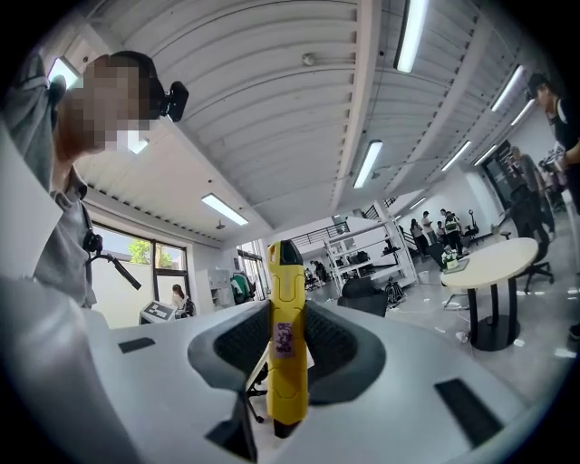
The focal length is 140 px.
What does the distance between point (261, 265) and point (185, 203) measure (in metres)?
3.627

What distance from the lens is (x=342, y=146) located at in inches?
75.55

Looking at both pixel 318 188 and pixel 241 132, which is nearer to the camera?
pixel 241 132

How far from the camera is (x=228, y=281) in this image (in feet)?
11.857

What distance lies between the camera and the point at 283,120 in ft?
4.473

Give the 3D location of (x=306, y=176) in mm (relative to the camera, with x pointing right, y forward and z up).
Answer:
(373, 2481, 1125)

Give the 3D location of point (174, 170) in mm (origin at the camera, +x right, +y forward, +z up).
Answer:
(-1560, 1491, 898)

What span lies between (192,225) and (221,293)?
179.6 cm

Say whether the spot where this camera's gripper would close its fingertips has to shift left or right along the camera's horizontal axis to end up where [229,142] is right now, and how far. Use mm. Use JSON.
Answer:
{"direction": "left", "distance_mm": 706}

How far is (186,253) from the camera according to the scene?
3183 millimetres

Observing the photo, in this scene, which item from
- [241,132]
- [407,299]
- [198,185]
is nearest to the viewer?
[241,132]

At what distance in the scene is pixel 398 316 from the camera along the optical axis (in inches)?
68.62

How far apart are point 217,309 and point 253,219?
2.422 meters

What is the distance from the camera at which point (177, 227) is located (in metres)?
2.720

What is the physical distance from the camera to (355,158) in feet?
7.328

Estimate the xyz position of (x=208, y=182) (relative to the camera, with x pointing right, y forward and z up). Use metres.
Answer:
(-1.244, 1.945, 0.843)

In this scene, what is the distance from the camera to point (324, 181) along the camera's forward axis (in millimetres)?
2763

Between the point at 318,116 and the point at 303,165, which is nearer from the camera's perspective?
the point at 318,116

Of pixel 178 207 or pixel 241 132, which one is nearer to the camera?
pixel 241 132

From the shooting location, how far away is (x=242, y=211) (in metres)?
3.056

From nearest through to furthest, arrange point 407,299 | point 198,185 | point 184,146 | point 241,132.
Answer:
point 184,146
point 241,132
point 198,185
point 407,299

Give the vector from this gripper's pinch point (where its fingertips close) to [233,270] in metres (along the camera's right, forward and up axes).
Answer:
(-1.962, 4.681, -1.233)

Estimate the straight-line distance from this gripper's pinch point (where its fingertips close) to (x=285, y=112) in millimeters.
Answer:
1864

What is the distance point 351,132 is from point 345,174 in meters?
0.881

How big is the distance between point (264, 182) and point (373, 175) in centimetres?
210.8

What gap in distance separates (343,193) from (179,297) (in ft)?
14.525

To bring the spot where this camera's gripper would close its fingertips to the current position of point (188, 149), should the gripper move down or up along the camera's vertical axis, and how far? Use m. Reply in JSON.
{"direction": "up", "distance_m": 0.960}
